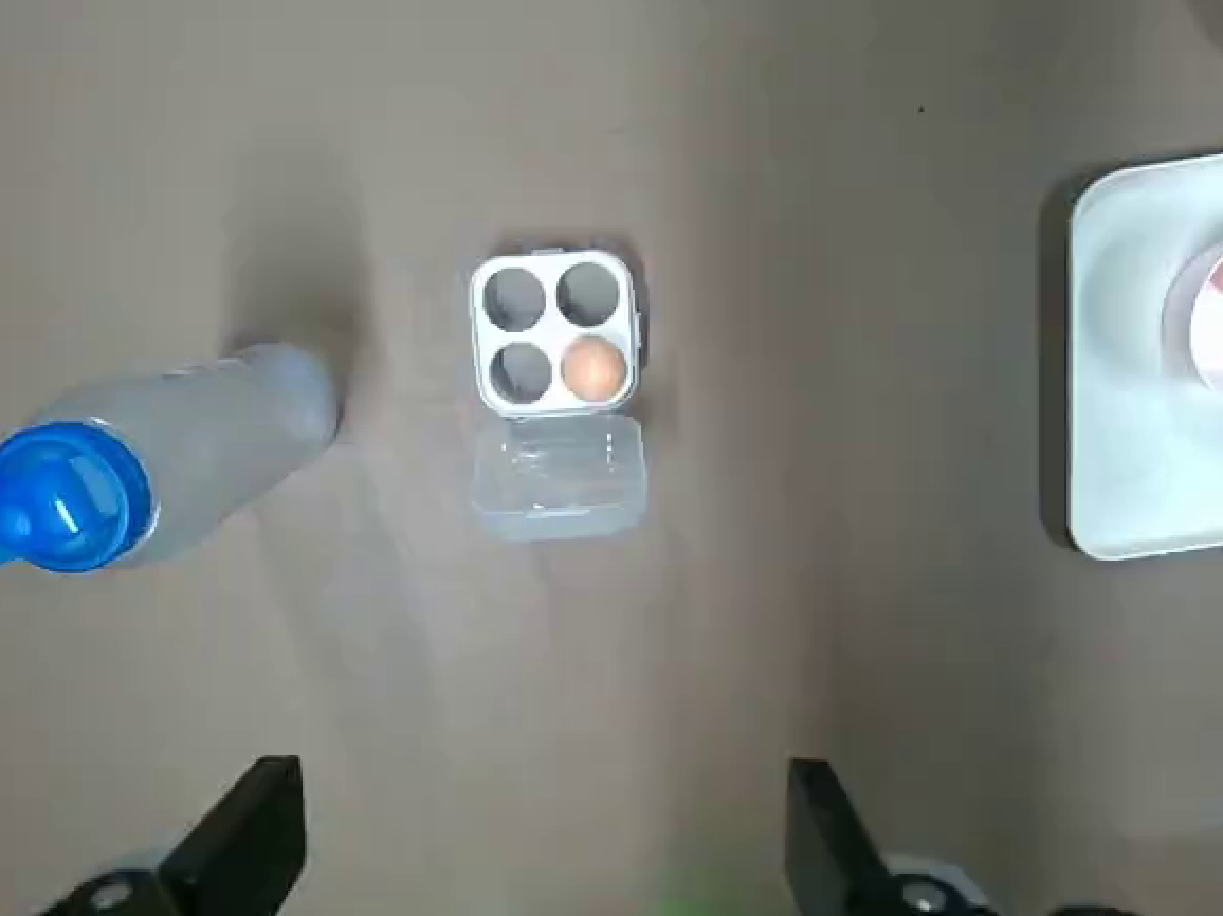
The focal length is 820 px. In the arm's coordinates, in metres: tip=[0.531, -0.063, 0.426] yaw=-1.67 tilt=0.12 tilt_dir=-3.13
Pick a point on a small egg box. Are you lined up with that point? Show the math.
Small egg box: at (544, 301)
Where the gripper would land: (582, 438)
Gap right in the picture: about -0.023 m
Gap up in the picture: about 0.086 m
Picture right, in the arm's axes = (cos(yaw), sin(yaw)) = (cos(-1.67), sin(-1.67)) = (-0.099, -0.995)
Picture up, in the arm's axes = (-sin(yaw), cos(yaw)) = (0.995, -0.099)
Move = gap right * picture right + gap up * picture up = -0.023 * (-0.099, -0.995) + 0.086 * (0.995, -0.099) = (0.088, 0.014) m
New position = tip + move = (0.531, -0.063) + (0.088, 0.014) = (0.619, -0.049) m
Length of the move = sqrt(0.088^2 + 0.014^2) = 0.089 m
Lined up (within 0.02 m)? 0.089 >= 0.02, so no
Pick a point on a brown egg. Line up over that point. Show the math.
Brown egg: at (593, 364)
Where the gripper would land: (582, 438)
Gap right in the picture: about 0.007 m
Gap up in the picture: about 0.048 m
Picture right, in the arm's axes = (cos(yaw), sin(yaw)) = (cos(-1.67), sin(-1.67)) = (-0.099, -0.995)
Picture up, in the arm's axes = (-sin(yaw), cos(yaw)) = (0.995, -0.099)
Move = gap right * picture right + gap up * picture up = 0.007 * (-0.099, -0.995) + 0.048 * (0.995, -0.099) = (0.047, -0.012) m
New position = tip + move = (0.531, -0.063) + (0.047, -0.012) = (0.578, -0.075) m
Length of the move = sqrt(0.047^2 + (-0.012)^2) = 0.049 m
Lined up before the move (within 0.02 m)? 0.049 >= 0.02, so no
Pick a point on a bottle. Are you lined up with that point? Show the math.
Bottle: at (128, 470)
Where the gripper would land: (582, 438)
Gap right in the picture: about -0.188 m
Gap up in the picture: about 0.019 m (measured in the arm's xy plane; from this camera angle, the point appears below the landing spot)
Picture right, in the arm's axes = (cos(yaw), sin(yaw)) = (cos(-1.67), sin(-1.67)) = (-0.099, -0.995)
Picture up, in the arm's axes = (-sin(yaw), cos(yaw)) = (0.995, -0.099)
Move = gap right * picture right + gap up * picture up = -0.188 * (-0.099, -0.995) + 0.019 * (0.995, -0.099) = (0.038, 0.185) m
New position = tip + move = (0.531, -0.063) + (0.038, 0.185) = (0.569, 0.122) m
Length of the move = sqrt(0.038^2 + 0.185^2) = 0.189 m
Lined up (within 0.02 m)? 0.189 >= 0.02, so no
